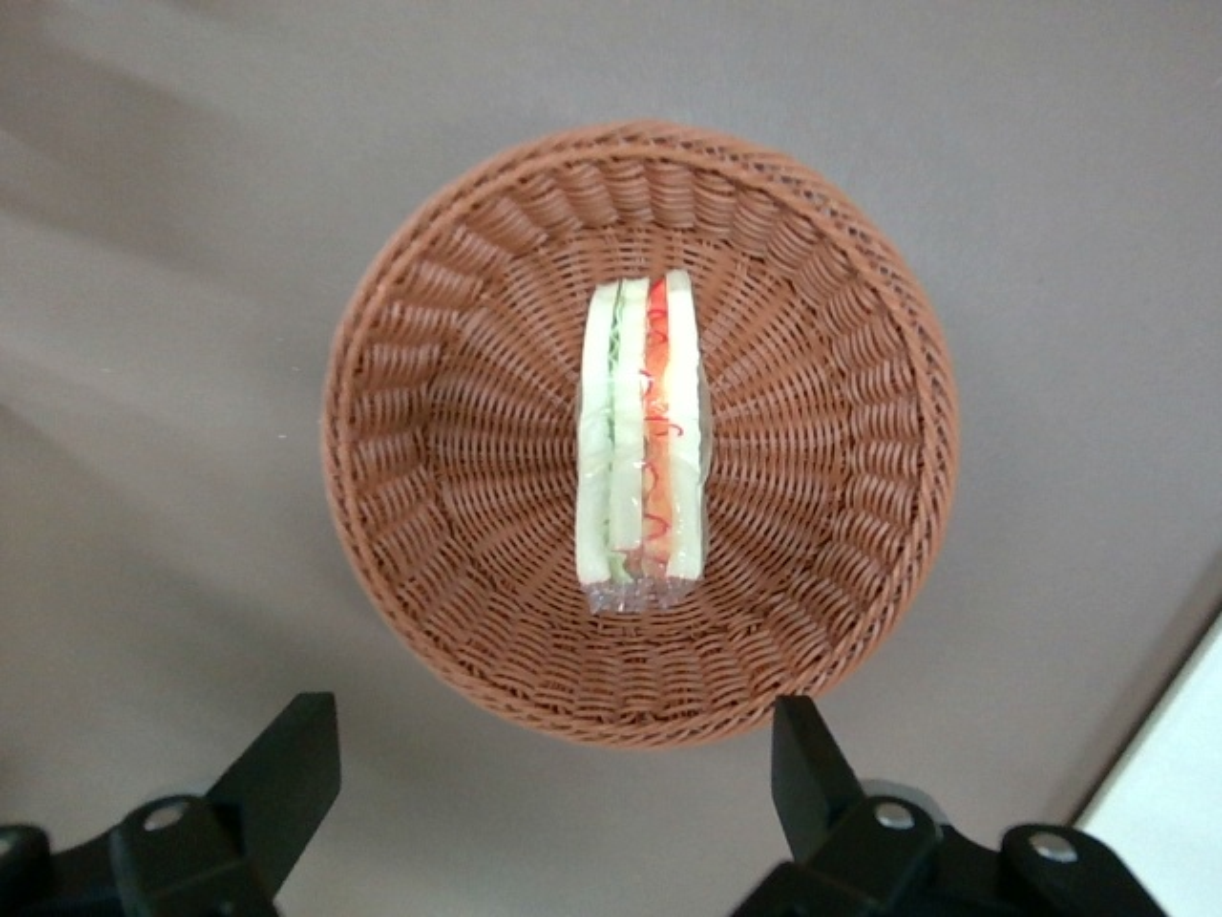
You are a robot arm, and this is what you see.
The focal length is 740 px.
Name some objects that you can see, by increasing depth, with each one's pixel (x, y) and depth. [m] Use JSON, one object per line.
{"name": "wrapped sandwich", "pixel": [640, 537], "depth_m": 0.276}
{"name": "brown wicker basket", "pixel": [449, 394], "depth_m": 0.385}

